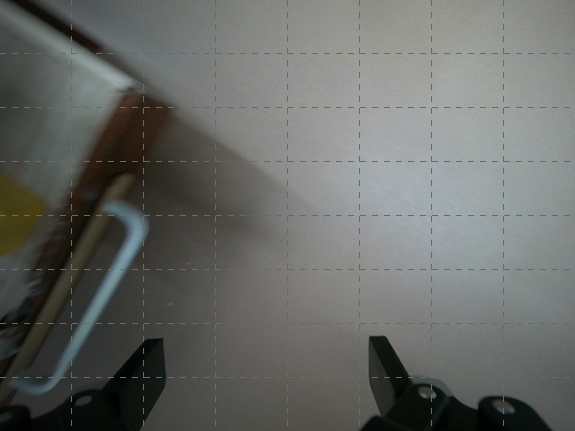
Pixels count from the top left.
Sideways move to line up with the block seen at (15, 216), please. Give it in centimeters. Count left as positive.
18.1
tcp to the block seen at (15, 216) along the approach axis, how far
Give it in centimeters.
8.6
